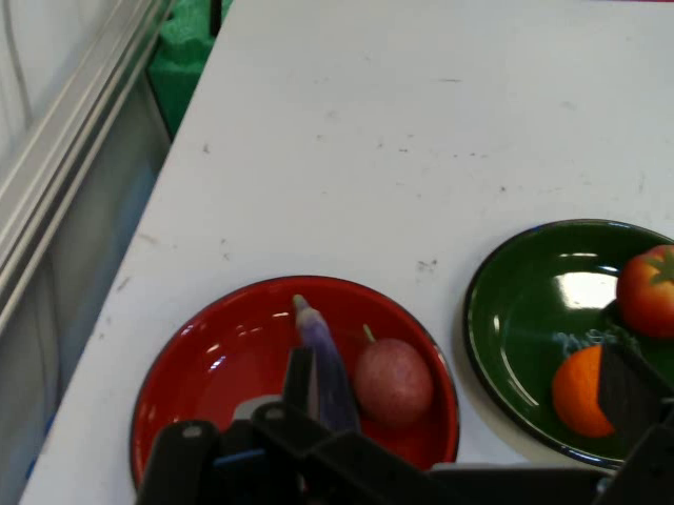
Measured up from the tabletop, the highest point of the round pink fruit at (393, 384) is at 54mm.
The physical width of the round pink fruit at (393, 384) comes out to 58mm.
